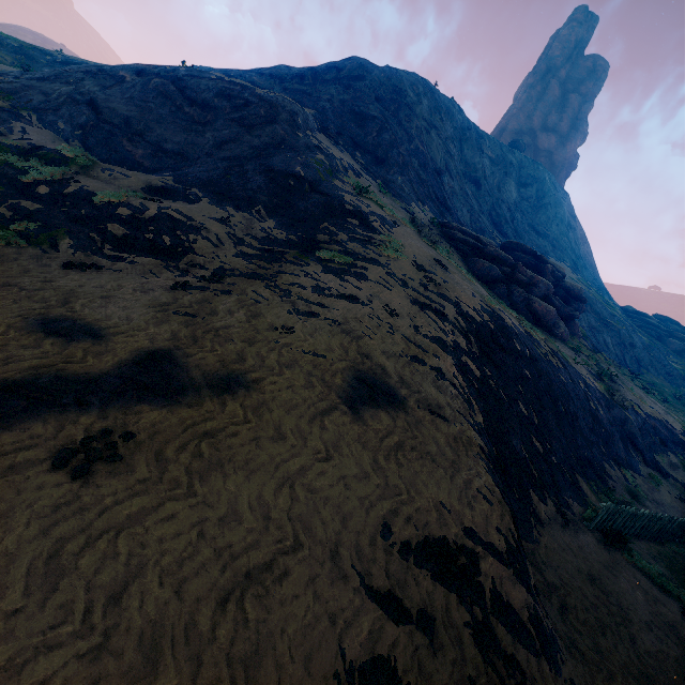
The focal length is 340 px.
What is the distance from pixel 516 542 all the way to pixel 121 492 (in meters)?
5.99

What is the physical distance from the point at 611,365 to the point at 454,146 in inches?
1114

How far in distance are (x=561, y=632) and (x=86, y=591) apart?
7081 mm

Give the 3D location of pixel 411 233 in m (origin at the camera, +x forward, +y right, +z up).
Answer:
(17.70, 3.57, 5.62)

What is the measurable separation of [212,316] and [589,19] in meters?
96.5

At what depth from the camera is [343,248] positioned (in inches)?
519

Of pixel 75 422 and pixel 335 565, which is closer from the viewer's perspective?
pixel 335 565

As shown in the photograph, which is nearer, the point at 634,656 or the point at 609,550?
the point at 634,656

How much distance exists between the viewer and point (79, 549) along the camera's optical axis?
325cm

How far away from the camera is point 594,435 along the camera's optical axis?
15508 mm

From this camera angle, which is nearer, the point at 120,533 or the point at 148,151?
the point at 120,533

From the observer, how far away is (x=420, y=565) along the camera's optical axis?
4562 millimetres

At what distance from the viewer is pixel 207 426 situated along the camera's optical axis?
4992 millimetres

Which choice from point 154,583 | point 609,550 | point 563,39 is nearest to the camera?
point 154,583

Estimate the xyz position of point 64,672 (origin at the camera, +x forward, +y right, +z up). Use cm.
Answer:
(255, -207, -246)

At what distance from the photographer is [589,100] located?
67062 millimetres

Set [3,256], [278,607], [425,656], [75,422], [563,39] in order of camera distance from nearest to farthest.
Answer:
[278,607] → [425,656] → [75,422] → [3,256] → [563,39]

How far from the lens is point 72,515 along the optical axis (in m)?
3.48

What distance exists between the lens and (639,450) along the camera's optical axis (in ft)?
58.3

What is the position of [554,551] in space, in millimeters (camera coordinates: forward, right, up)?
(7938, 4924, -4849)

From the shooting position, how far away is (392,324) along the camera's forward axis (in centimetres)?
967

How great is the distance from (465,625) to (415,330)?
6885mm

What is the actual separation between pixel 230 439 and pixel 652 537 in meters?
14.3
